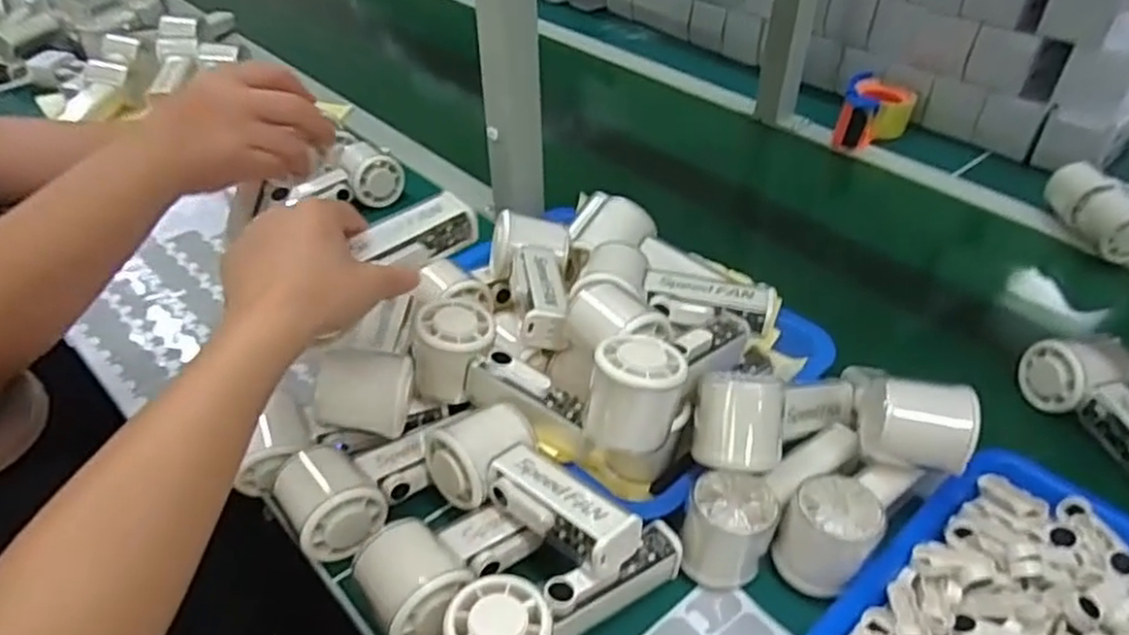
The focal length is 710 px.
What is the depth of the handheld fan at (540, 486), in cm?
45.7
